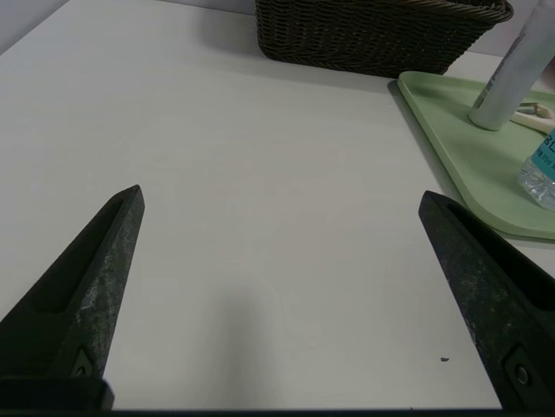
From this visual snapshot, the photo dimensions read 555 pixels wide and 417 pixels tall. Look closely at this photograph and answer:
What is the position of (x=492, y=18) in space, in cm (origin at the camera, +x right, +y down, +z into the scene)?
(22.1, -19.6, 39.9)

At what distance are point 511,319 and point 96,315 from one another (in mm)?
90

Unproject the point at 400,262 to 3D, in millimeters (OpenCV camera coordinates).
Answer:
(80, 35, 250)

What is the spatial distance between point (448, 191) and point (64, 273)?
0.31m

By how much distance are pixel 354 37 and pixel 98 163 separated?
1.031 ft

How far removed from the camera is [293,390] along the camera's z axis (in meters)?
0.17

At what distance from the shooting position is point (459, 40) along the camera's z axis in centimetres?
42.8

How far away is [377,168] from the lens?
325 millimetres

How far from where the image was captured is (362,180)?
308mm

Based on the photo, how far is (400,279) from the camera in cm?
23.9

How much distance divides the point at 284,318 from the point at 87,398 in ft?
0.51

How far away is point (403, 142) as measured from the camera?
367 mm

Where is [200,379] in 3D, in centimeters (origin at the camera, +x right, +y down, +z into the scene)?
(-3.6, 7.9, 17.0)

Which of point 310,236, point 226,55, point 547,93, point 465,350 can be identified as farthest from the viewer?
point 547,93

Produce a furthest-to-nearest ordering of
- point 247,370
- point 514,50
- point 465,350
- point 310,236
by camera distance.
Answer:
point 514,50 → point 310,236 → point 465,350 → point 247,370

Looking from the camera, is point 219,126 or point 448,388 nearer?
point 448,388

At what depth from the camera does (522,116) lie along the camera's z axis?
1.425ft

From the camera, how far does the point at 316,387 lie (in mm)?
179

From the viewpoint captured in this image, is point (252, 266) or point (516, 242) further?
point (516, 242)

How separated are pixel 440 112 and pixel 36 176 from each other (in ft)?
1.31

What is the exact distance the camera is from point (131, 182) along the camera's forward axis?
0.26 m

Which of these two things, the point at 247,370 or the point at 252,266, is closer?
the point at 247,370

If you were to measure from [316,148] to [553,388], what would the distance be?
0.27 m
